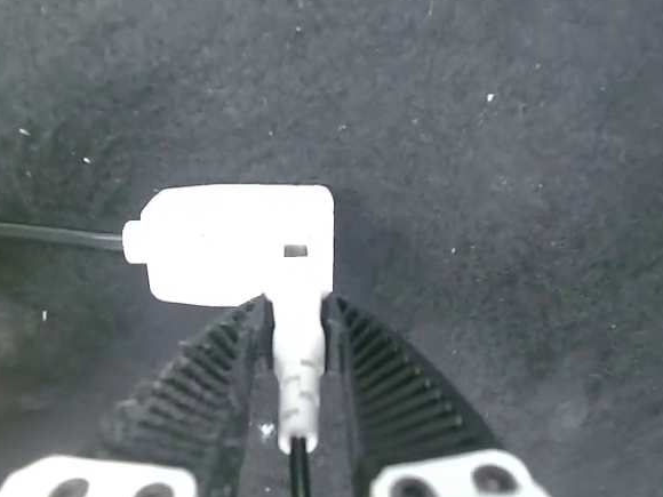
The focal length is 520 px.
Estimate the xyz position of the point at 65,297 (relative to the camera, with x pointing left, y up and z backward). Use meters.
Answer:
(0.084, -0.016, -0.164)

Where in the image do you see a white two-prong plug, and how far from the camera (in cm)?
[300,374], 11.6 cm

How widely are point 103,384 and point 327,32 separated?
140mm

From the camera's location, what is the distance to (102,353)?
175 mm

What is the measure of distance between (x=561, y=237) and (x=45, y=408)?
18.5 cm

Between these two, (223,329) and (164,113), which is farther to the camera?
(164,113)

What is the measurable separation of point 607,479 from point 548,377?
59 millimetres

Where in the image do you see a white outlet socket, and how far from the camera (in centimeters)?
(236, 247), 13.3 centimeters

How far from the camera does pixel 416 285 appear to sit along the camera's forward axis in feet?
0.511

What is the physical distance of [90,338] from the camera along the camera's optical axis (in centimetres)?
17.2

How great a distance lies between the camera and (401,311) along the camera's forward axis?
16.1 centimetres

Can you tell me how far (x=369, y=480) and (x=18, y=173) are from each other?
0.126 metres

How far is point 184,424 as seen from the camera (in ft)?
0.269

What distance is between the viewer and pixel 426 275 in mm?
154

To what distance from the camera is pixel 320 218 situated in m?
0.130

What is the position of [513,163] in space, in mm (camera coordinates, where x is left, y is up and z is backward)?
(-47, 22, -136)

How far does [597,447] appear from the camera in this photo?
7.37 inches

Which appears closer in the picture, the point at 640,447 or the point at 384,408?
the point at 384,408

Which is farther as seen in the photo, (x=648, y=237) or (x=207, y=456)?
(x=648, y=237)
